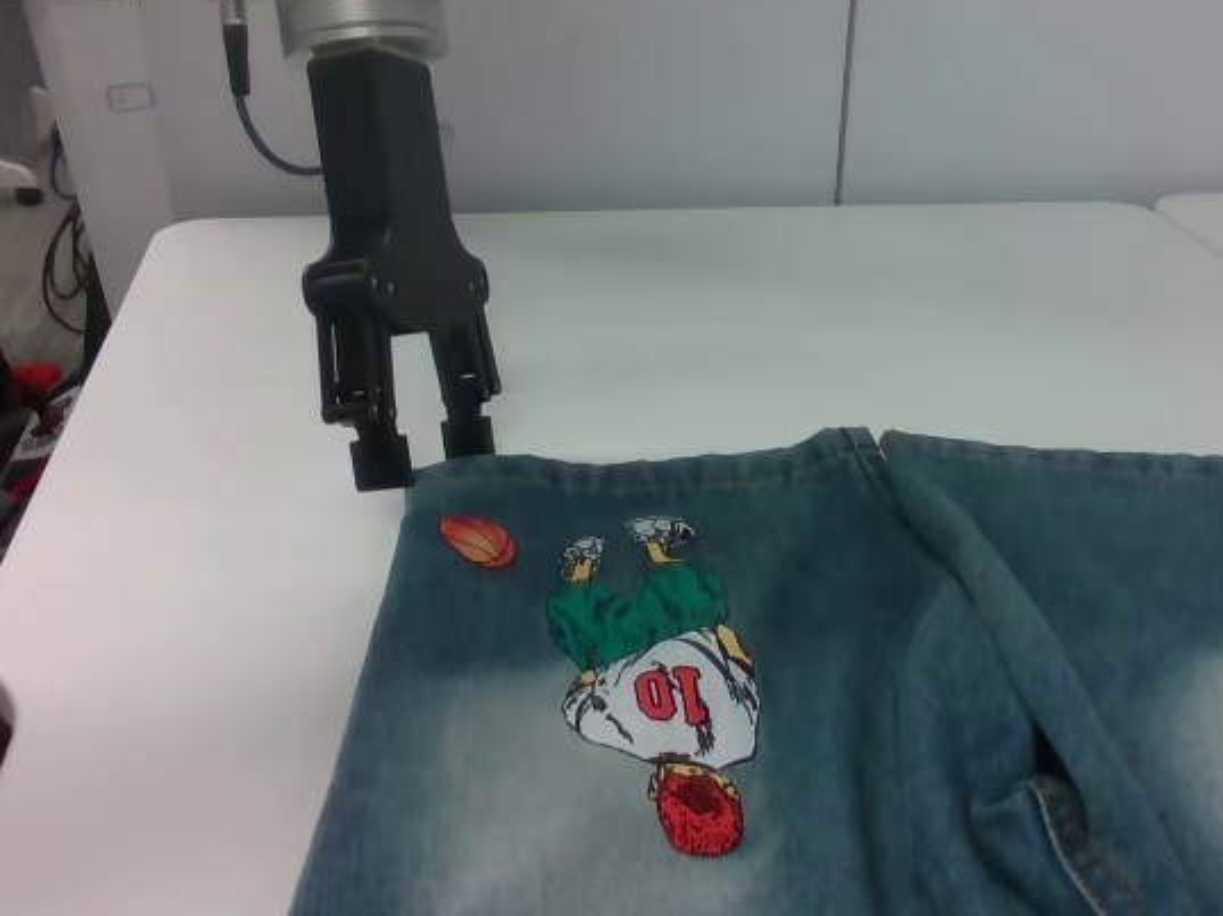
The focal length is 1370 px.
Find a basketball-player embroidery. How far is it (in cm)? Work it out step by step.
Position in the image: (664, 694)
Endpoints: (573, 727), (749, 659)
Size in the image = sqrt((749 - 573)**2 + (727 - 659)**2) = 189 px
Actual size ~ 6.2 cm
Depth = focal length * actual size / size in the image = 1370 * 6.2 / 189 = 44.9 cm
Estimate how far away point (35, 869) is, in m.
0.360
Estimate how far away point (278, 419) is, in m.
0.583
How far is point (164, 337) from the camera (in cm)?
65.1
